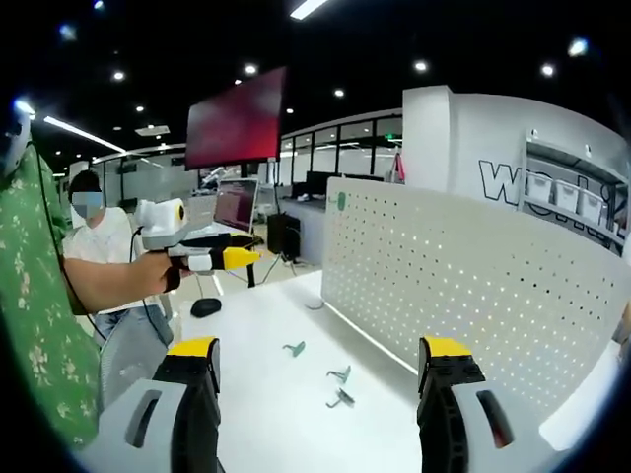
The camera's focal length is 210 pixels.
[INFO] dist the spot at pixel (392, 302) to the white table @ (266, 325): 323 millimetres
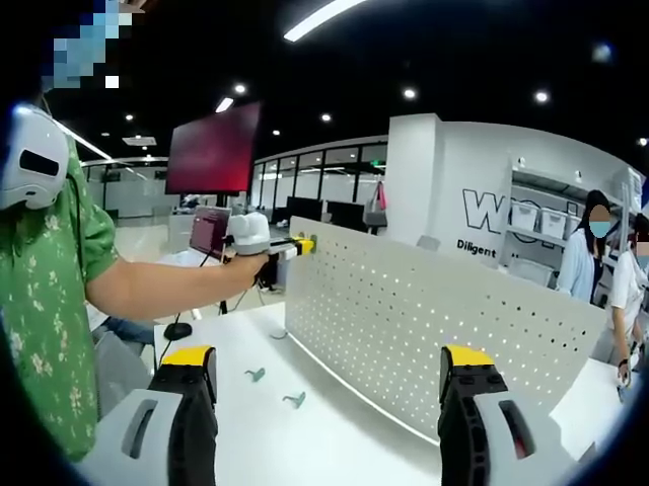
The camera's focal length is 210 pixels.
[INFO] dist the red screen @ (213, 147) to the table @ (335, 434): 974 millimetres
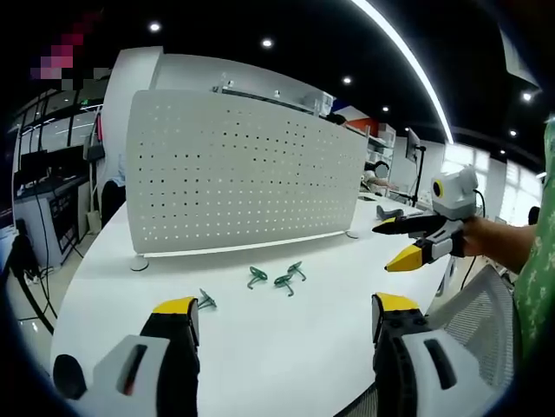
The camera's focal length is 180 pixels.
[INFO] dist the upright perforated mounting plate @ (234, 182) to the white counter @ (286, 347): 344 millimetres
